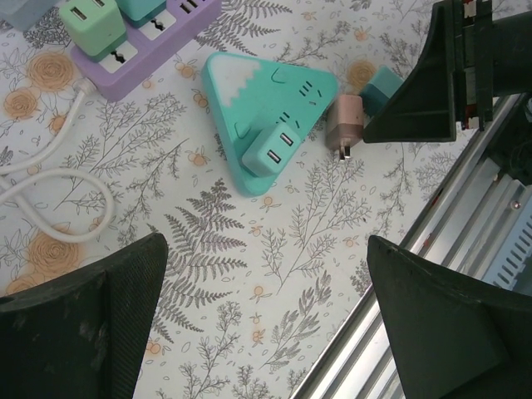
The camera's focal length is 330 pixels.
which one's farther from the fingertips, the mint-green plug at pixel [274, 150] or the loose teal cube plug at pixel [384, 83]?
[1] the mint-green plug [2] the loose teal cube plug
2

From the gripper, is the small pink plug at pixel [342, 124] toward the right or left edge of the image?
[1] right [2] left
1

